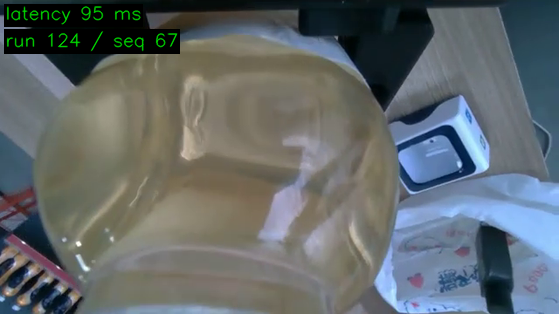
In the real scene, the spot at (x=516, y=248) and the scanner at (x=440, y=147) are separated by 0.273m, point to point.
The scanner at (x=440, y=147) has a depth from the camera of 0.363m.
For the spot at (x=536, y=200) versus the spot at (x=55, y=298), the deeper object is the spot at (x=55, y=298).
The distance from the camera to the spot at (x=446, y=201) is 0.428m.
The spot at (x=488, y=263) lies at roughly 0.436m from the camera.
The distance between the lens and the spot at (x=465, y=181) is 0.441m.
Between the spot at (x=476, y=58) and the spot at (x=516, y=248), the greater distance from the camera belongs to the spot at (x=516, y=248).
